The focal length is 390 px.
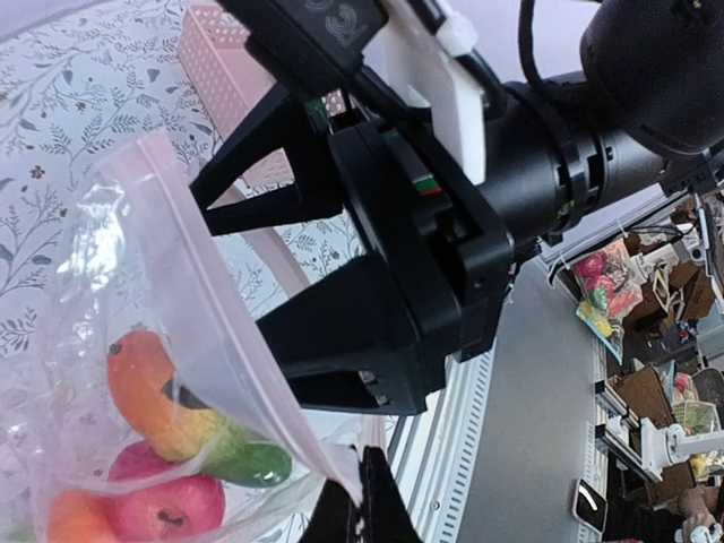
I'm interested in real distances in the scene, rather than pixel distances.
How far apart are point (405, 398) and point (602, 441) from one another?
2.676ft

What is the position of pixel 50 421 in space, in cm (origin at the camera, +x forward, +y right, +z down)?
(21.8, -24.1, 12.1)

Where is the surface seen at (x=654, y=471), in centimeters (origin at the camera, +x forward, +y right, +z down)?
(69.4, 76.3, 52.8)

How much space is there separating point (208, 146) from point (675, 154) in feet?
1.49

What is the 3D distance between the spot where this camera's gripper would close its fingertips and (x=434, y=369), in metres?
0.03

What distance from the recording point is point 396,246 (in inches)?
3.54

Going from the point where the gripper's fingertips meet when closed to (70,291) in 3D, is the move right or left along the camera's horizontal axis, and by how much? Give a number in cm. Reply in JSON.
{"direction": "left", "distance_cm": 25.2}

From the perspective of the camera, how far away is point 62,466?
0.20 m

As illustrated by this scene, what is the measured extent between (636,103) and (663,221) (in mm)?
778

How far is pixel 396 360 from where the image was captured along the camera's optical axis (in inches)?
3.48

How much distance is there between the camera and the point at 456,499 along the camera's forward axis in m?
0.40

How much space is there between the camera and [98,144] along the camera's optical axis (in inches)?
13.47

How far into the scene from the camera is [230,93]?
1.312 feet

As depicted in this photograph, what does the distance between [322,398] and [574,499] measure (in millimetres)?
669

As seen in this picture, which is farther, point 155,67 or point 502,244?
point 155,67

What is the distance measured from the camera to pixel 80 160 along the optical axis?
0.32m

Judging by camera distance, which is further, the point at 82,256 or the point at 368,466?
the point at 82,256

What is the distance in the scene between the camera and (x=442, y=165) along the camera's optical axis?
0.321 feet

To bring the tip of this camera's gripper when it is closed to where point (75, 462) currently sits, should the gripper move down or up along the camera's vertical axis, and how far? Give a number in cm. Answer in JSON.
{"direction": "down", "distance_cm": 9.5}

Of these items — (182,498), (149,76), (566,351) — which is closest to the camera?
(182,498)

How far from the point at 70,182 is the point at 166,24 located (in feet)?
1.13

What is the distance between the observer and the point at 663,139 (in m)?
0.08

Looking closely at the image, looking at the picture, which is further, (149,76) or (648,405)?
(648,405)

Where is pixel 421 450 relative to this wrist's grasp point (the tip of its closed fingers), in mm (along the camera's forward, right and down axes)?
(314, 72, 161)

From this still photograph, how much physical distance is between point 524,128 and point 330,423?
0.33m

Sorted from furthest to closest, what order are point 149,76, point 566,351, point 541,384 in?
point 566,351 > point 541,384 > point 149,76

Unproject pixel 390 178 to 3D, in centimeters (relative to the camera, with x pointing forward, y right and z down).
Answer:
(9.9, 0.8, -2.3)
